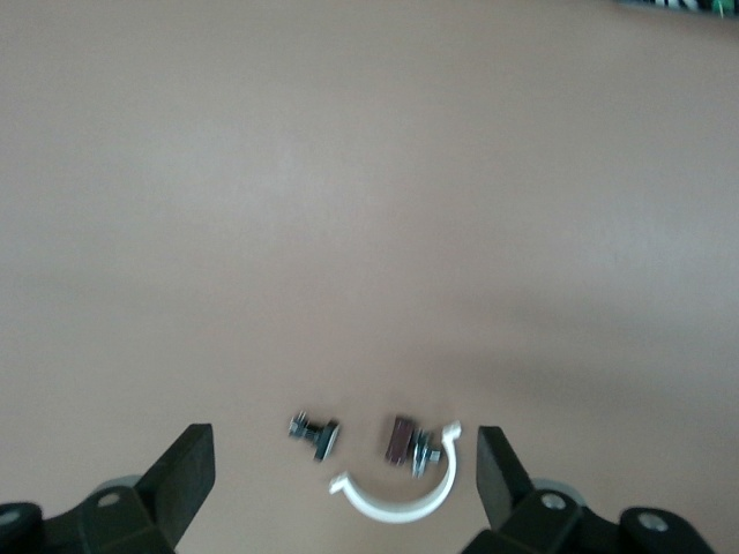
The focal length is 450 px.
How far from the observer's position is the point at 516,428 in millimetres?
611

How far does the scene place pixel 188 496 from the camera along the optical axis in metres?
0.13

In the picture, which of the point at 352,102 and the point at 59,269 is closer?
the point at 352,102

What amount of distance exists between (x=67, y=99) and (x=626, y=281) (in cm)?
78.7

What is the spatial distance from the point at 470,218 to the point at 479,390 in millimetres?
233

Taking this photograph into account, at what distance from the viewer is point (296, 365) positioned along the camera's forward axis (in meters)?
0.62

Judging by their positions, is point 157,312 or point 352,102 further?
point 157,312

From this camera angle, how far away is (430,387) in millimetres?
613

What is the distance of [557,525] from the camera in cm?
9.6

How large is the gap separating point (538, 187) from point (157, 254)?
52.1 centimetres

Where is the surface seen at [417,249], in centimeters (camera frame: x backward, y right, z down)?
(-59.5, 5.9, -4.3)

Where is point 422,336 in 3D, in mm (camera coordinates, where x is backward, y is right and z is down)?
(-607, 66, 74)

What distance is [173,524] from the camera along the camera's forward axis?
0.413 ft

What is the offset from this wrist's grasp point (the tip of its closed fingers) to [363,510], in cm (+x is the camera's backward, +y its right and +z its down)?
(-45.5, -0.4, 25.6)

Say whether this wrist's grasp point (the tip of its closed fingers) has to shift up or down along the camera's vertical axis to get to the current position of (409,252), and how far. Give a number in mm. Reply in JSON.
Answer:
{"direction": "up", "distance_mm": 102}

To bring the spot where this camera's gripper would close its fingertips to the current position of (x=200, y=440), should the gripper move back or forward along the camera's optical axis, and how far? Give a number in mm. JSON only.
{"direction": "back", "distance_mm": 26}

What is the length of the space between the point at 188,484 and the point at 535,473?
59.6 centimetres

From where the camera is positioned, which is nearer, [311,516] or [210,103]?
[210,103]

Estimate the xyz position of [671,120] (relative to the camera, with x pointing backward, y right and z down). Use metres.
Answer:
(-0.559, 0.376, -0.204)

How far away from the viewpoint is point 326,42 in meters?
0.57

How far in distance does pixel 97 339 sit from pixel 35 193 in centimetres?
22.1

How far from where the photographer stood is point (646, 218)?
573 millimetres

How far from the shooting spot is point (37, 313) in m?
0.64

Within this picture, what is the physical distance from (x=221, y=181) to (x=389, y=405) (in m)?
0.38

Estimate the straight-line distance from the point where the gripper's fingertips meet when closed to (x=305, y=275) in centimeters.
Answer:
45.7
